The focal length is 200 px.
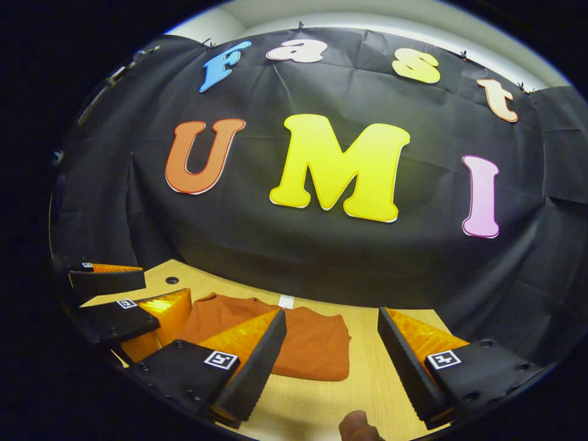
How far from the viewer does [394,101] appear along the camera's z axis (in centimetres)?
46.1

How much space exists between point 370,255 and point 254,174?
1.465 feet

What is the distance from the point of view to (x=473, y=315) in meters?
0.498

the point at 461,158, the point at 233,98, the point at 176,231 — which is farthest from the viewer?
the point at 176,231

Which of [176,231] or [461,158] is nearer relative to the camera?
[461,158]

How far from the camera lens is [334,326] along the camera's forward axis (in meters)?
0.508

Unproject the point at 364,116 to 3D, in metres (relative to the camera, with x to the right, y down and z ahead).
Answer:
(0.196, -0.363, 0.490)

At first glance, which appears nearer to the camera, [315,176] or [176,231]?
[315,176]

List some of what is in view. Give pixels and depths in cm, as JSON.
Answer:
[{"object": "garment", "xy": [314, 346], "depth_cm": 41.0}]

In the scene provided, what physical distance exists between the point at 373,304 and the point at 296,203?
1.659ft

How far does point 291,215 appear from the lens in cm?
56.9

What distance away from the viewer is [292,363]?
34.4cm

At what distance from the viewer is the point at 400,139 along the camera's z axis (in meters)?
0.470

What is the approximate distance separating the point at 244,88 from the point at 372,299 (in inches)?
39.88

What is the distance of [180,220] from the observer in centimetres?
67.0

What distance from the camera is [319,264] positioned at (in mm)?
603

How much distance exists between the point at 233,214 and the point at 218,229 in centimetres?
9.2

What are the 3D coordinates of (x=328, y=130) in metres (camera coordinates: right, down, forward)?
(0.088, -0.298, 0.507)
